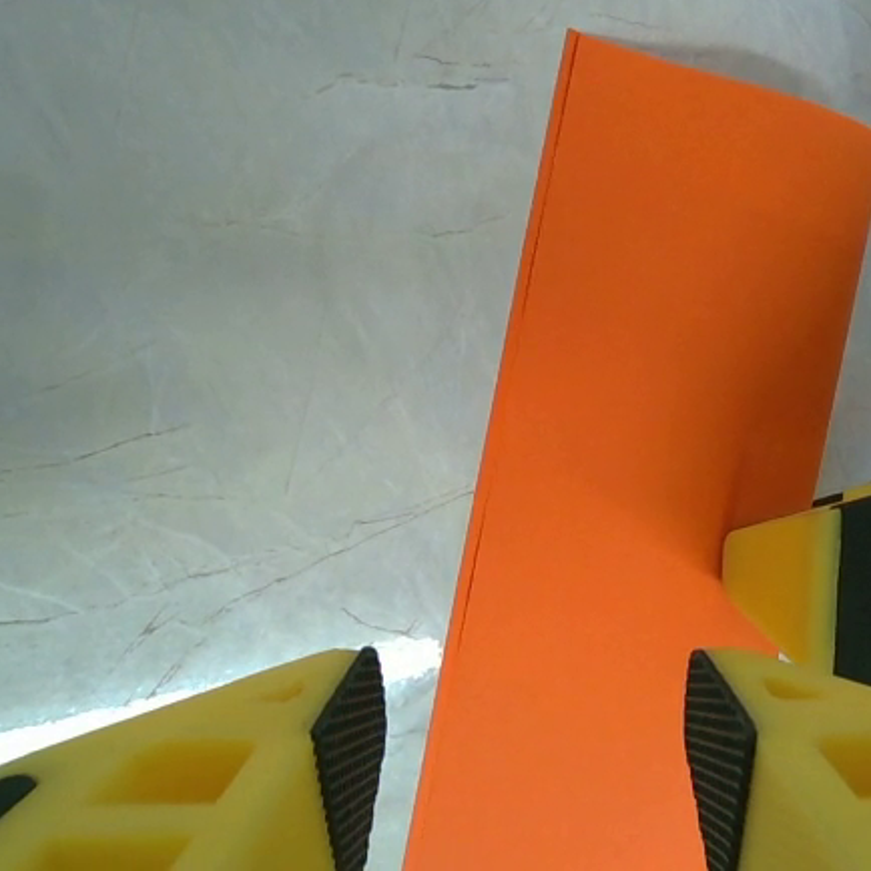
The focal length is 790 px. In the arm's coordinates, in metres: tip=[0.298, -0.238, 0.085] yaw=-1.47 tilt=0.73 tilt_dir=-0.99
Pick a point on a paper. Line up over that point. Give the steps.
Paper: pixel (671, 370)
Going straight down, the gripper lands at: (305, 546)
Offset right in the image ≈ 0.085 m
Offset up in the image ≈ 0.028 m
Image right, in the arm's axes = (cos(yaw), sin(yaw)) = (cos(-1.47), sin(-1.47)) = (0.101, -0.995)
Image up, in the arm's axes = (-sin(yaw), cos(yaw)) = (0.995, 0.101)
Move = offset right × image right + offset up × image up = 0.085 × (0.101, -0.995) + 0.028 × (0.995, 0.101) = (0.036, -0.082) m
Goal = tip + move = (0.298, -0.238) + (0.036, -0.082) = (0.334, -0.320) m
Distance to move = √(0.036² + (-0.082)²) = 0.090 m
Lined up already (within 0.02 m)? 0.090 ≥ 0.02, so no
